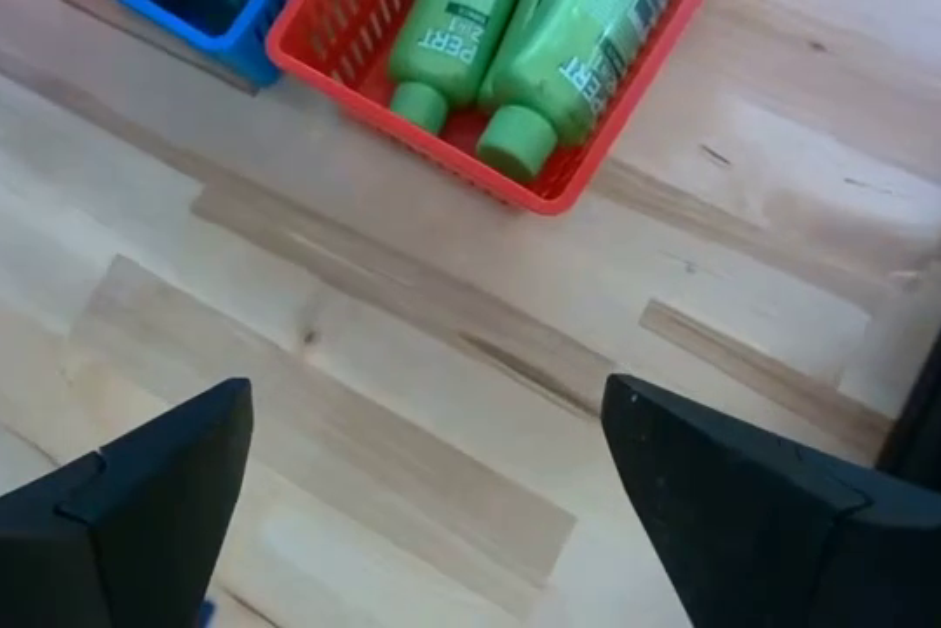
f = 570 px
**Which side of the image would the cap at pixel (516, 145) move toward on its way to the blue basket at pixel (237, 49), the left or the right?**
left

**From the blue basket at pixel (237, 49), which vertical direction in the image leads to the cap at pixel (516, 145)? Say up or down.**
down

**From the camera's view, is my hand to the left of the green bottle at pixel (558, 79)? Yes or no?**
yes

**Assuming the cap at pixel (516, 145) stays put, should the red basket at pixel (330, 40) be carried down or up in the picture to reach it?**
down

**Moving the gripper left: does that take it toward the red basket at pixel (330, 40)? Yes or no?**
yes

